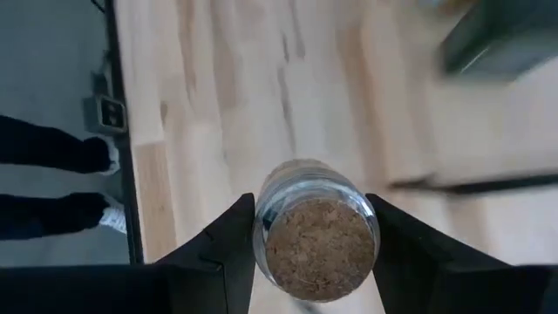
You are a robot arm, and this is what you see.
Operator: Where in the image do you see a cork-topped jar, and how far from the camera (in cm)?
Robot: 316,242, 8.1 cm
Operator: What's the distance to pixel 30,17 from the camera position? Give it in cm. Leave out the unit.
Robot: 133.1
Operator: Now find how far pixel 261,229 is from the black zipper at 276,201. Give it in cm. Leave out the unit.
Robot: Not found.
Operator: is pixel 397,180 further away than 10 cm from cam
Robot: Yes.
